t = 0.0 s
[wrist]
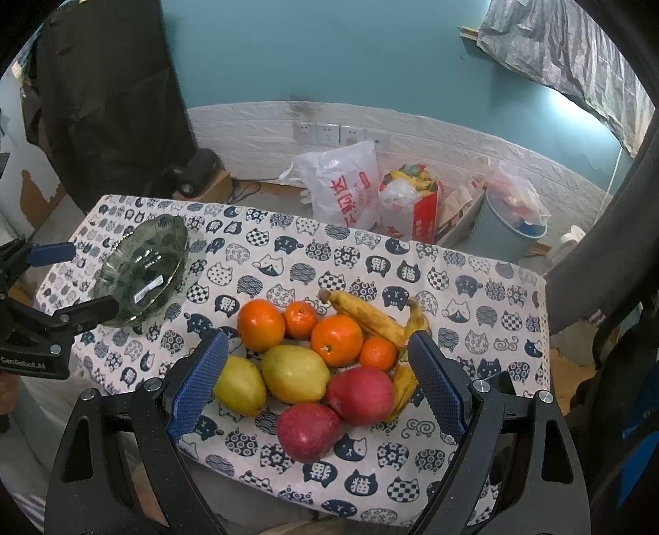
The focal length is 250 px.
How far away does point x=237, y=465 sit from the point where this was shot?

21.4 cm

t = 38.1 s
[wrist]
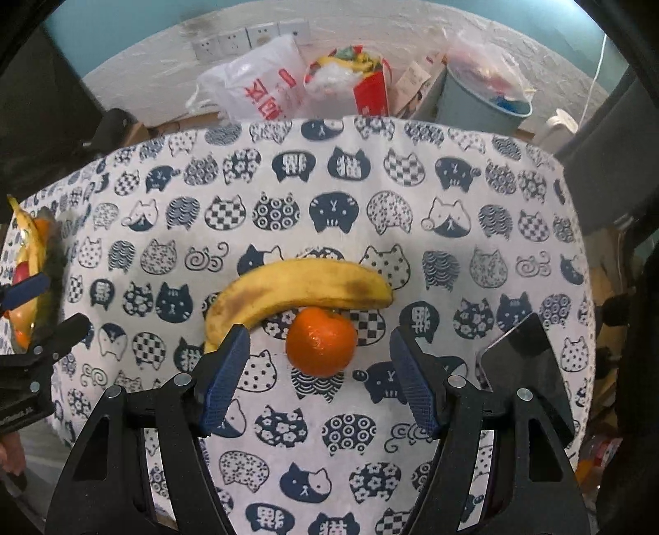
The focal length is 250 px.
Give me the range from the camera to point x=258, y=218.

21.2 cm

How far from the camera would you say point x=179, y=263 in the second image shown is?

20.7 cm

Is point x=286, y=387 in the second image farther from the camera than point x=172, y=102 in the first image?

no

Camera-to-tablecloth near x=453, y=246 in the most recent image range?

19.4 cm

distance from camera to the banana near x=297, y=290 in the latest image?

16.8 cm

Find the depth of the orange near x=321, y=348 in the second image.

14.9 cm

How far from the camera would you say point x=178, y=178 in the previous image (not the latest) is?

88.1 cm

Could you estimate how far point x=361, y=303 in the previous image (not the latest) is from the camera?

31.4 cm

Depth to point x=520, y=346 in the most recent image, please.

15.4 cm

